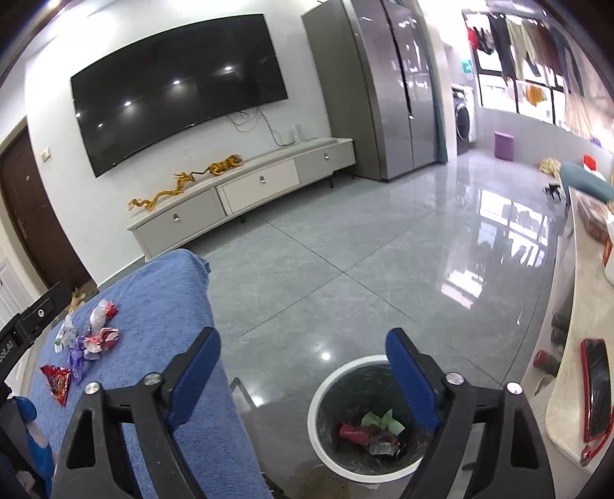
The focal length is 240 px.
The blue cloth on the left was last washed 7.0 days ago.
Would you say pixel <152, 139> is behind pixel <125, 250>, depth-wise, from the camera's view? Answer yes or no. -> no
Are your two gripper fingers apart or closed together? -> They are apart, with a wide gap between them.
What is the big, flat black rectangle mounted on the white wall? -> A television
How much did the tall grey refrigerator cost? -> Can't tell from the photo
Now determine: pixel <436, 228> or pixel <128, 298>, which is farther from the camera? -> pixel <436, 228>
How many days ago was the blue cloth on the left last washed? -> It was last washed 7.0 days ago.
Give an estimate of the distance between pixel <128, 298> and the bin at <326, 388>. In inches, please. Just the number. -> 17.5
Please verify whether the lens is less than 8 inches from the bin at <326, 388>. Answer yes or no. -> no
